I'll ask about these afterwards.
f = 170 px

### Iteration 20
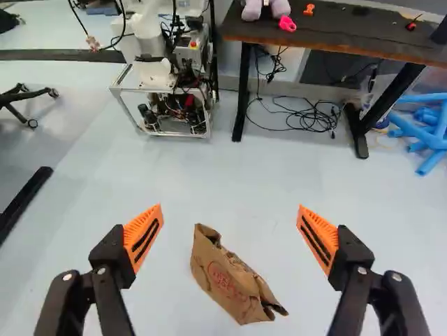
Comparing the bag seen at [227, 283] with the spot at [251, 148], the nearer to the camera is the bag seen at [227, 283].

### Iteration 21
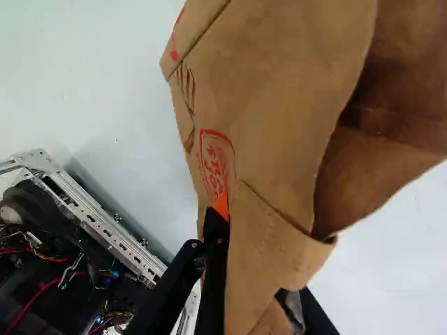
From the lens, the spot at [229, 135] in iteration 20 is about 1187 millimetres away.
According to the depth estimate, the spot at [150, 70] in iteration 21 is 313 millimetres from the camera.
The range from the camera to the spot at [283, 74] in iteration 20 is 1265 millimetres.
